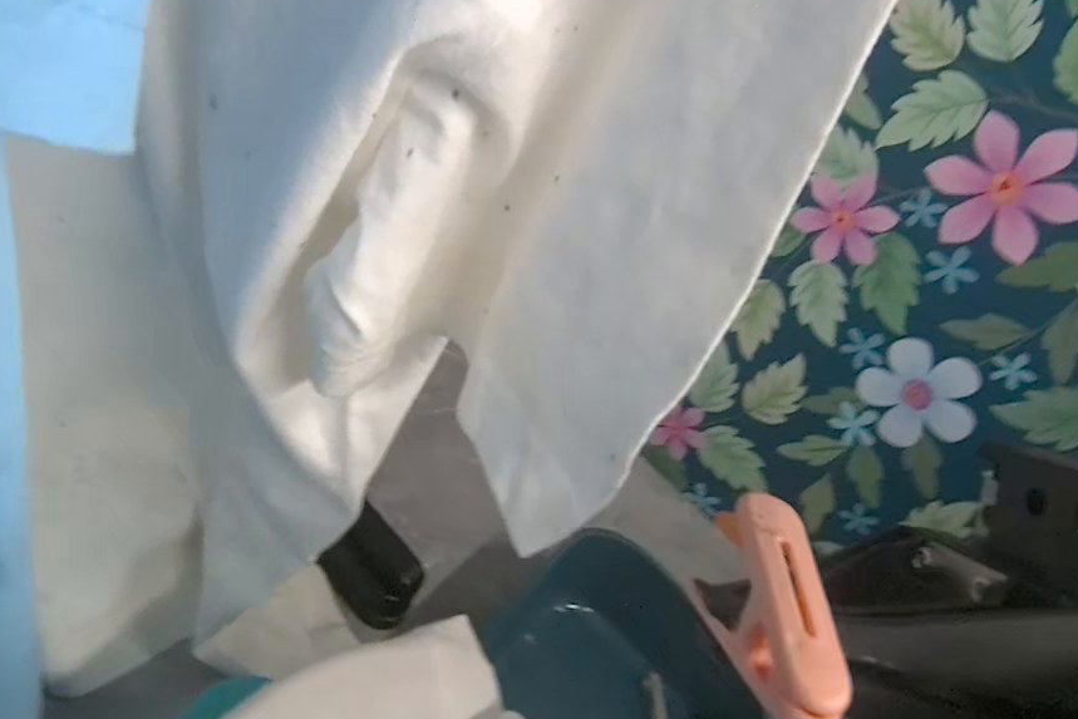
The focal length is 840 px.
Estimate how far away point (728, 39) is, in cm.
19.7
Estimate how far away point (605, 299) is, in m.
0.234
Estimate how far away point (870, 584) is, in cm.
21.4
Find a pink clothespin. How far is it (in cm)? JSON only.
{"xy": [781, 648], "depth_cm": 18.2}
